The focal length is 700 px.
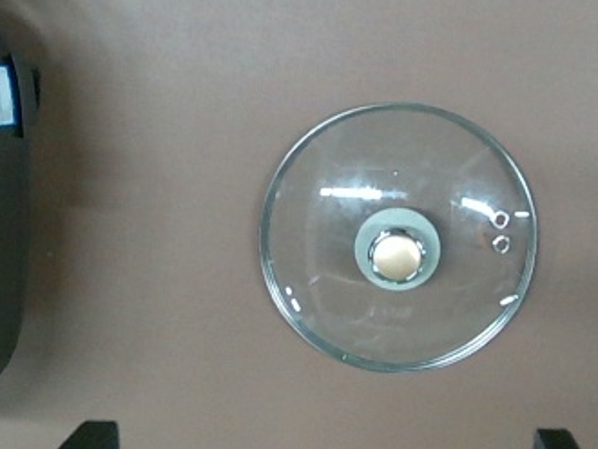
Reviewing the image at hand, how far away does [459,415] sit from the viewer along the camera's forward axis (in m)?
0.635

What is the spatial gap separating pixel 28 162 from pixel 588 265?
478 mm

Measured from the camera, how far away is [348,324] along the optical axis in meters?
0.631

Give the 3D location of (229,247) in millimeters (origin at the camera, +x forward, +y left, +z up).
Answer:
(634, 60, -20)

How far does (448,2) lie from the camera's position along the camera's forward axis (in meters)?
0.562

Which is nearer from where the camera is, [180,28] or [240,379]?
[180,28]

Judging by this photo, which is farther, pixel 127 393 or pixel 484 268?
pixel 127 393

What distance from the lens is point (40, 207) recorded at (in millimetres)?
651

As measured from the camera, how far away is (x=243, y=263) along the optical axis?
0.635 m

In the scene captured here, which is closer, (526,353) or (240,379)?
(526,353)

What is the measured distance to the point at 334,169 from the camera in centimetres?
60.4

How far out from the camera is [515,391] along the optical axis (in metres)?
0.622

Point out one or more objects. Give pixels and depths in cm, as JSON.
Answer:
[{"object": "lid", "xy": [397, 234], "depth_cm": 55.8}]

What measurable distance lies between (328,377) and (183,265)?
0.544 feet

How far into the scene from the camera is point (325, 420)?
65.5 cm

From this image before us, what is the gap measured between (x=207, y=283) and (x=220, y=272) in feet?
0.052

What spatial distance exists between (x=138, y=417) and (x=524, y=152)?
0.429 metres

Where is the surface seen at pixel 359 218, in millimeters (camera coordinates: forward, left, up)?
(610, -53, 6)
